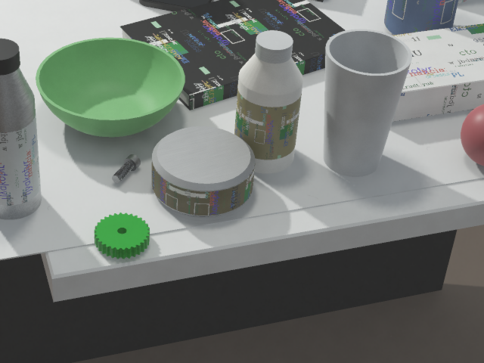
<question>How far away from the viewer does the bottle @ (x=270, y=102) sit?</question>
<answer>876 millimeters.</answer>
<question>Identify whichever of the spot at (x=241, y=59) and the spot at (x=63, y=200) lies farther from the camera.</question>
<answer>The spot at (x=241, y=59).</answer>
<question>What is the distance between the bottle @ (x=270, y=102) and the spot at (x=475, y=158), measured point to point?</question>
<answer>193 millimeters.</answer>
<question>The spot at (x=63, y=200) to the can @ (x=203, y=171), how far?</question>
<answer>118 millimeters.</answer>
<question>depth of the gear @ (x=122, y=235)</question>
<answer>834 millimeters.</answer>
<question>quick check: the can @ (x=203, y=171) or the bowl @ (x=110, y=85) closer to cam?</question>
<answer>The can.</answer>
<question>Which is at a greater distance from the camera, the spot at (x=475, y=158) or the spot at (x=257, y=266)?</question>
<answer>The spot at (x=257, y=266).</answer>
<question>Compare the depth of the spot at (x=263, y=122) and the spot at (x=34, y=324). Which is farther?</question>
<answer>The spot at (x=34, y=324).</answer>
